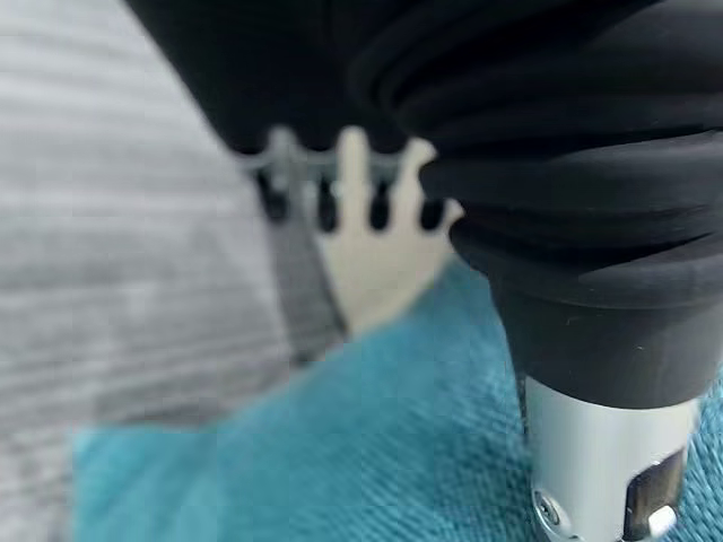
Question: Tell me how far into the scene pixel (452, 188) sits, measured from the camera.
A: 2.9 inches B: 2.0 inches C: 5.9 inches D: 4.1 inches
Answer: A

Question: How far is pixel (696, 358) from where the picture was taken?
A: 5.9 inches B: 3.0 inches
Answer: B

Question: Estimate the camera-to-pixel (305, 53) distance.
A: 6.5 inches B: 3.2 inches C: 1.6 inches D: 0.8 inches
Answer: B

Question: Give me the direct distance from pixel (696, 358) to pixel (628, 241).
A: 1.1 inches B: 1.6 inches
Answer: B

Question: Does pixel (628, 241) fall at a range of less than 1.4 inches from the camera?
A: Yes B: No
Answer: B

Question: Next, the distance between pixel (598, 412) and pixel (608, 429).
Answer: 0.2 inches

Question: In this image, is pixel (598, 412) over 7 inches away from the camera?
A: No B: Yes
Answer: A

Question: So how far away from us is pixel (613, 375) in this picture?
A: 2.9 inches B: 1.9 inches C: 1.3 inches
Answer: A

